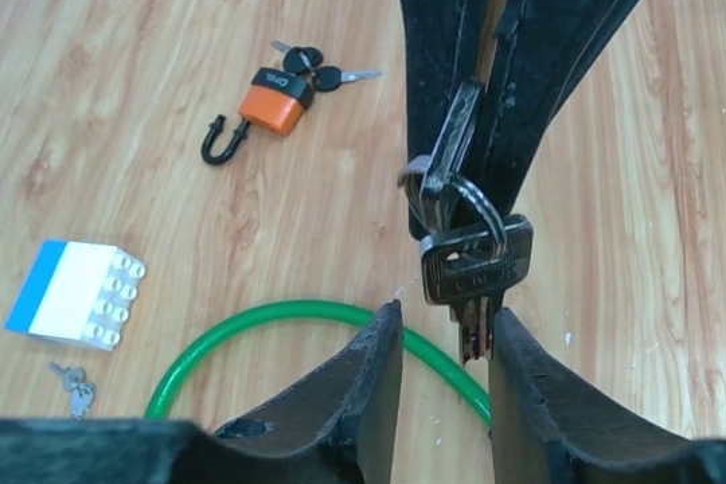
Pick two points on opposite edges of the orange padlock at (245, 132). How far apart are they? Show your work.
Real size ≈ 8.9 cm
Endpoints: (216, 164), (297, 76)
Size in pixels = √((297 − 216)² + (164 − 76)²) = 120 px
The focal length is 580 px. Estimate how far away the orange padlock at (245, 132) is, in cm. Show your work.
Distance = focal length × real size ÷ size in pixels = 580 × 8.9 ÷ 120 = 43.0 cm
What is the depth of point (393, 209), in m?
0.399
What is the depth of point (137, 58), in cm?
49.8
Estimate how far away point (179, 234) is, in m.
0.417
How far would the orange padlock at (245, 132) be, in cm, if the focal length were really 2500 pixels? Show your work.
Distance = focal length × real size ÷ size in pixels = 2500 × 8.9 ÷ 120 = 185.4 cm
